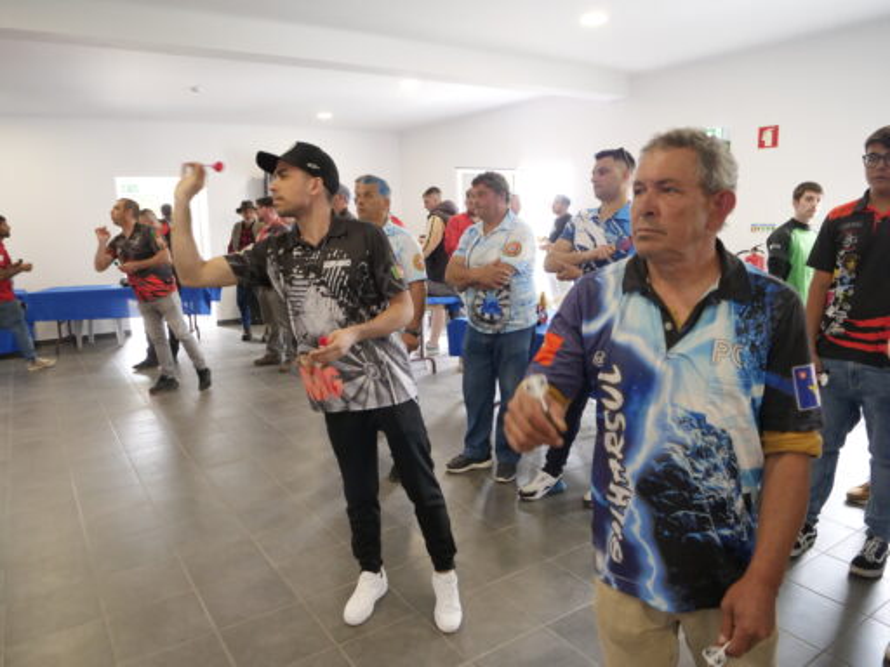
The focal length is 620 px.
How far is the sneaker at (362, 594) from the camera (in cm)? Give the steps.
Edges: (380, 570), (353, 626)
True size across the line of sight ≈ 23.7 cm
Apparent size = √((380 − 353)² + (626 − 570)²) = 62 px
Distance from the camera = focal length × true size ÷ apparent size = 620 × 23.7 ÷ 62 = 237.0 cm
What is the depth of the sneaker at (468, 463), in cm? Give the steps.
Edges: (445, 467), (491, 459)
True size across the line of sight ≈ 28.0 cm
Apparent size = √((491 − 445)² + (467 − 459)²) = 47 px
Distance from the camera = focal length × true size ÷ apparent size = 620 × 28.0 ÷ 47 = 369.4 cm
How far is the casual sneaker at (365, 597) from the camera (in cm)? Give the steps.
Edges: (380, 570), (353, 626)
True size across the line of sight ≈ 23.8 cm
Apparent size = √((380 − 353)² + (626 − 570)²) = 62 px
Distance from the camera = focal length × true size ÷ apparent size = 620 × 23.8 ÷ 62 = 238.0 cm
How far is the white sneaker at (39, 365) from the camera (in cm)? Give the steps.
Edges: (27, 368), (55, 360)
True size across the line of sight ≈ 32.0 cm
Apparent size = √((55 − 27)² + (368 − 360)²) = 29 px
Distance from the camera = focal length × true size ÷ apparent size = 620 × 32.0 ÷ 29 = 684.1 cm
